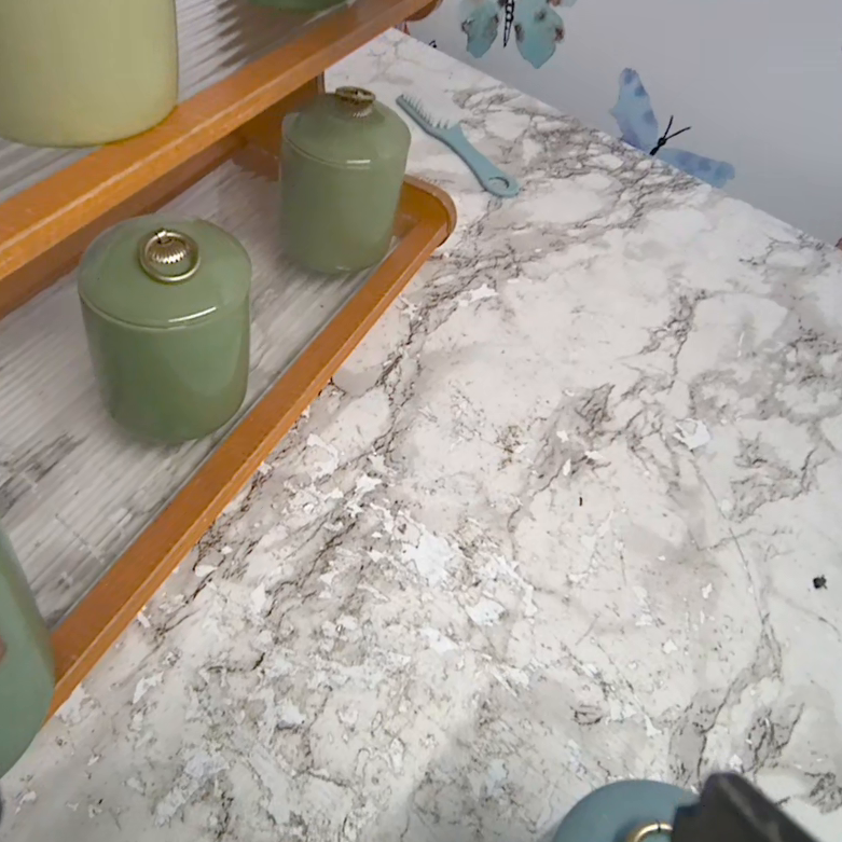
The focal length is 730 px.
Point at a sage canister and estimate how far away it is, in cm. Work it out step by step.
Position in the image: (165, 270)
Endpoints: (164, 218), (164, 442)
Span in the image = 442 - 218 = 224 px
True span: about 9.7 cm
Distance from the camera = focal length * true span / span in the image = 730 * 9.7 / 224 = 31.6 cm
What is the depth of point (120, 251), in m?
0.308
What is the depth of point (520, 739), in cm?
29.4
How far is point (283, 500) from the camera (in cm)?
35.7
